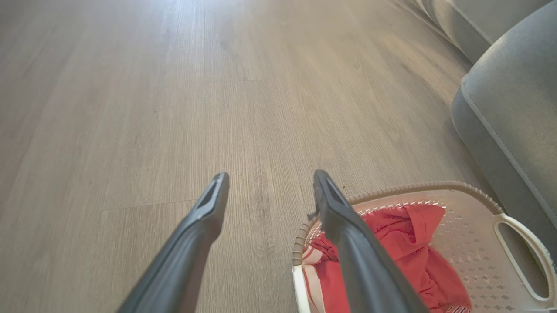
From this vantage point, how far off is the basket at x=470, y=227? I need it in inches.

I'd estimate 11.4 in.

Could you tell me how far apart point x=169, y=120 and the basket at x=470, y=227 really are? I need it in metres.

Just about 0.587 m.

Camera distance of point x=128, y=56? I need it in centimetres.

That's 57.6 cm.

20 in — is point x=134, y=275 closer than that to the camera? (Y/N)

Y

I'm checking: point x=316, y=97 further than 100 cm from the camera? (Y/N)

N

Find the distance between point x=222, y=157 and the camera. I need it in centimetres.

The camera is 45.3 cm from point x=222, y=157.

